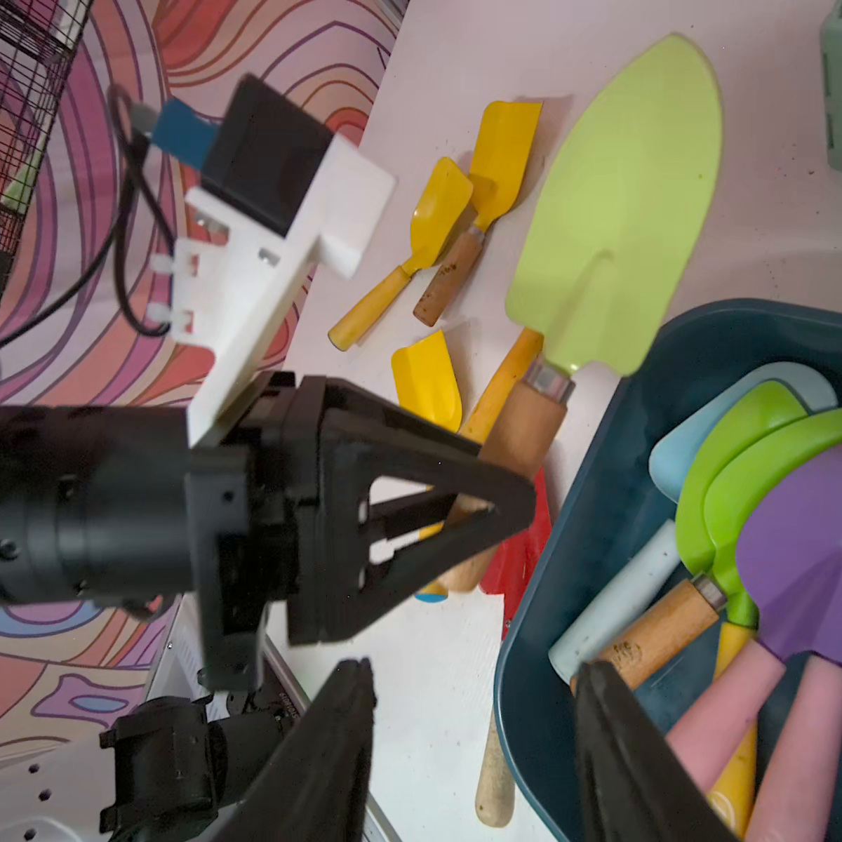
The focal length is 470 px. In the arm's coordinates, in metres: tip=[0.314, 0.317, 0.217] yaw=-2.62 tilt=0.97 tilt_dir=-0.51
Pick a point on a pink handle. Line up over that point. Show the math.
Pink handle: at (793, 805)
Where the gripper would land: (705, 632)
Offset right in the picture ≈ 0.027 m
Offset up in the picture ≈ -0.062 m
Picture right, in the arm's axes = (cos(yaw), sin(yaw)) = (cos(-2.62), sin(-2.62)) = (-0.867, -0.498)
Picture up, in the arm's axes = (-sin(yaw), cos(yaw)) = (0.498, -0.867)
Move = offset right × picture right + offset up × picture up = 0.027 × (-0.867, -0.498) + (-0.062) × (0.498, -0.867) = (-0.054, 0.040) m
Goal = tip + move = (0.314, 0.317) + (-0.054, 0.040) = (0.260, 0.357) m
Length of the move = √((-0.054)² + 0.040²) = 0.067 m
Lined up to begin with (within 0.02 m)? 0.067 ≥ 0.02, so no
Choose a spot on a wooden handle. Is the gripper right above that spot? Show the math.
Wooden handle: at (456, 267)
Where the gripper would land: (705, 632)
Offset right in the picture ≈ -0.165 m
Offset up in the picture ≈ 0.262 m
Picture right, in the arm's axes = (cos(yaw), sin(yaw)) = (cos(-2.62), sin(-2.62)) = (-0.867, -0.498)
Picture up, in the arm's axes = (-sin(yaw), cos(yaw)) = (0.498, -0.867)
Move = offset right × picture right + offset up × picture up = -0.165 × (-0.867, -0.498) + 0.262 × (0.498, -0.867) = (0.274, -0.145) m
Goal = tip + move = (0.314, 0.317) + (0.274, -0.145) = (0.588, 0.172) m
Length of the move = √(0.274² + (-0.145)²) = 0.310 m
Lined up (within 0.02 m)? 0.310 ≥ 0.02, so no
